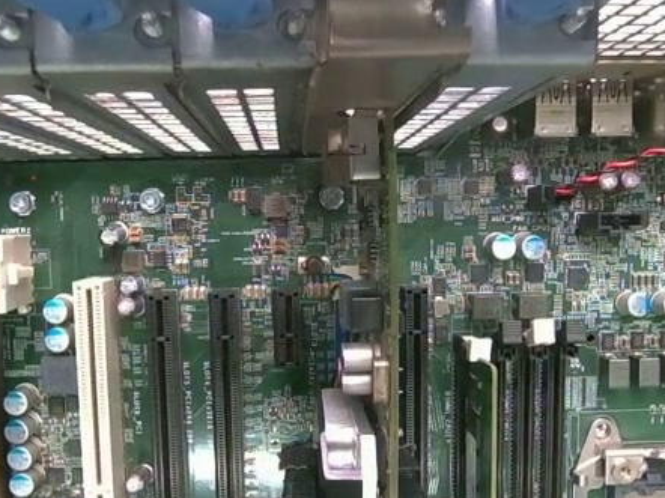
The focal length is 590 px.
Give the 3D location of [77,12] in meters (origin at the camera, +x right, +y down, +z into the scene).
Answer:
(-0.033, -0.031, 0.077)

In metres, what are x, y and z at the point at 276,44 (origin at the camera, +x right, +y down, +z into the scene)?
(-0.008, -0.029, 0.086)

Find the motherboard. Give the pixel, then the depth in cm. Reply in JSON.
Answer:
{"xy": [211, 226], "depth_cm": 19.4}

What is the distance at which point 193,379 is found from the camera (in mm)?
195

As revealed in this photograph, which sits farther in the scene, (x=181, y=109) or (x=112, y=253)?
(x=112, y=253)

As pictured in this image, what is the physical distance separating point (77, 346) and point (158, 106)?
10.1cm

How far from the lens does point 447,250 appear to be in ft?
0.656

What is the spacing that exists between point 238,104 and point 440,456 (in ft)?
0.472

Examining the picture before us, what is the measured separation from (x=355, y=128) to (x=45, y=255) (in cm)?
12.1

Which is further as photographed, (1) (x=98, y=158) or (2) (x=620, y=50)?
(1) (x=98, y=158)

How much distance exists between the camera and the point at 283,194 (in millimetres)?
195

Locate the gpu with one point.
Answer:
[385,352]

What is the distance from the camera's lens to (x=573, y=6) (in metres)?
0.083

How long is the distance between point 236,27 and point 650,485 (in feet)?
0.683

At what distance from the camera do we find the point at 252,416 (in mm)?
197

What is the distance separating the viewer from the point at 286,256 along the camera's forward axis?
0.644 ft

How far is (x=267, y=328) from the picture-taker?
19.7 cm

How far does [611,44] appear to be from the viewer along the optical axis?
6.01 inches
